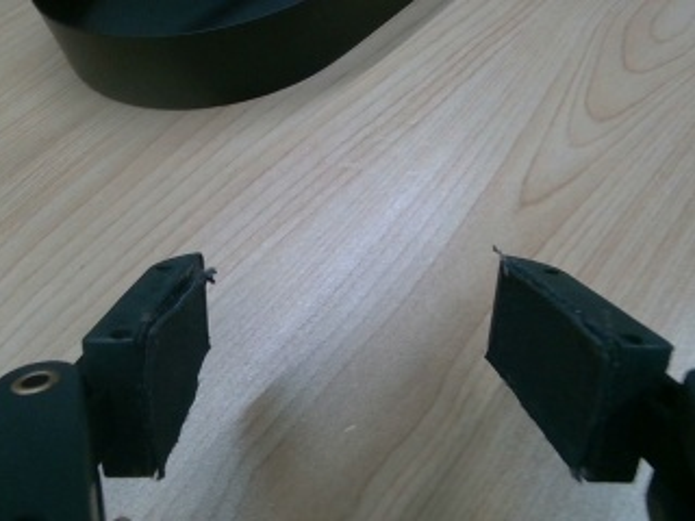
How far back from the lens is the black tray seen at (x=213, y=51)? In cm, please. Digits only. 16.3
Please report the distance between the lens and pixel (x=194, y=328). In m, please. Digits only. 0.088
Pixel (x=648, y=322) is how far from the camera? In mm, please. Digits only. 126
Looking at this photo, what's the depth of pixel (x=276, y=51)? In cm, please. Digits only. 17.2
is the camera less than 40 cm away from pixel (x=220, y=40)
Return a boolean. true
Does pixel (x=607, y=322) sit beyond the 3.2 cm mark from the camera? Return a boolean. true
